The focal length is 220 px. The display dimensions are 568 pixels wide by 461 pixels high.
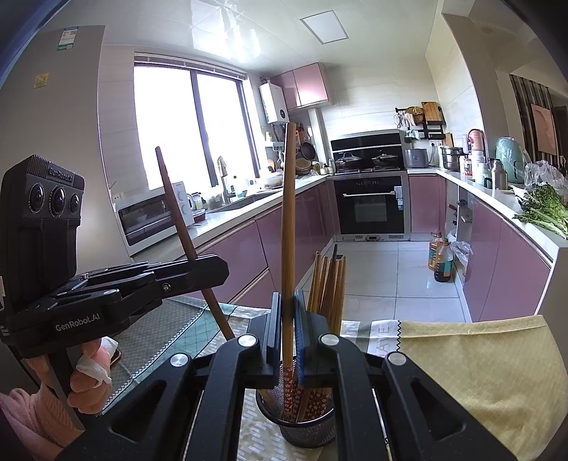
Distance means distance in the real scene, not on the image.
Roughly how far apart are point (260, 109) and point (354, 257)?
1979 mm

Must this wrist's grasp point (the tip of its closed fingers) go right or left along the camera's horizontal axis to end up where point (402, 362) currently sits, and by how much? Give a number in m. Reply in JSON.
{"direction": "right", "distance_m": 0.040}

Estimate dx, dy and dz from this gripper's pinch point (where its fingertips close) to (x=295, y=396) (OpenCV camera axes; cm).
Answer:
(1.0, 12.7, 6.5)

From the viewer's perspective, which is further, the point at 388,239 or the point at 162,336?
the point at 388,239

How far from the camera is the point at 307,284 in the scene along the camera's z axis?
183.3 cm

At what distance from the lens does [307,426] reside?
13.5 cm

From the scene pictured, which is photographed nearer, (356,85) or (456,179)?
(456,179)

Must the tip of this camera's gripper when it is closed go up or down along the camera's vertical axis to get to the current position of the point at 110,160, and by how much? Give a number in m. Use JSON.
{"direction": "up", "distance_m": 0.524}

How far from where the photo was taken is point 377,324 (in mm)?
336

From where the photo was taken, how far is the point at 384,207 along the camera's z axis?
7.091ft

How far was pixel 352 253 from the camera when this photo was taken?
2233mm

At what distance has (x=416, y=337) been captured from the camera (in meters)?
0.282

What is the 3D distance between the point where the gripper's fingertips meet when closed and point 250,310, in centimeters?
35.0

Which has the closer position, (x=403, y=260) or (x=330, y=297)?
(x=330, y=297)

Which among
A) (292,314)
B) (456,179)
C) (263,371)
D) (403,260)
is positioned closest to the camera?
(263,371)

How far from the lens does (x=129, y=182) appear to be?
1.021 meters

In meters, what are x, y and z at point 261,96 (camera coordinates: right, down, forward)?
(-0.288, -1.773, 2.155)

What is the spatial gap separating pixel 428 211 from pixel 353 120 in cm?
145.4

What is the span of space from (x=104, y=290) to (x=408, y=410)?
0.134 metres

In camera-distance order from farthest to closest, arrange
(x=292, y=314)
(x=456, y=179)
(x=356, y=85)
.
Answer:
(x=356, y=85) → (x=456, y=179) → (x=292, y=314)

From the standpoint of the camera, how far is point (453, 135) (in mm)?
1627

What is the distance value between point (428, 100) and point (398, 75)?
49.0 cm

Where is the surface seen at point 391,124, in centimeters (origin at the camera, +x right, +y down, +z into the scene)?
(131.0, -149.1, 215.8)

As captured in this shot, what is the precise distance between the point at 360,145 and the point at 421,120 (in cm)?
87.6

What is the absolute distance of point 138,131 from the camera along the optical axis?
1.016 metres

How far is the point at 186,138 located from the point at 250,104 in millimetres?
1036

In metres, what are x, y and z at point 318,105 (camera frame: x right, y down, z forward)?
(0.416, -1.768, 2.315)
